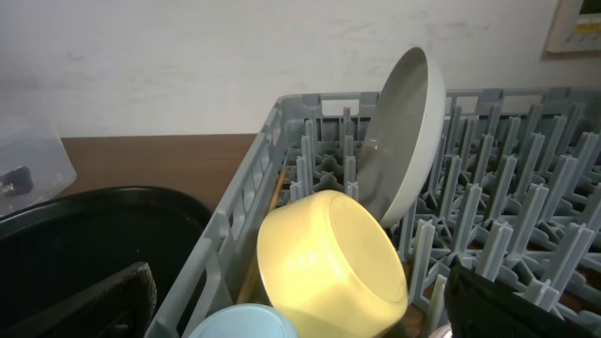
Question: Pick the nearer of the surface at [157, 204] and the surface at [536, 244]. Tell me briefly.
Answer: The surface at [536, 244] is nearer the lens.

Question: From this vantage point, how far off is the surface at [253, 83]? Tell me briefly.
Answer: About 604 millimetres.

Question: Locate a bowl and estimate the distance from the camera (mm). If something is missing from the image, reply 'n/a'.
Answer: [328, 263], 159 millimetres

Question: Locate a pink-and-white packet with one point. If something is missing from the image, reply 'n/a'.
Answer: n/a

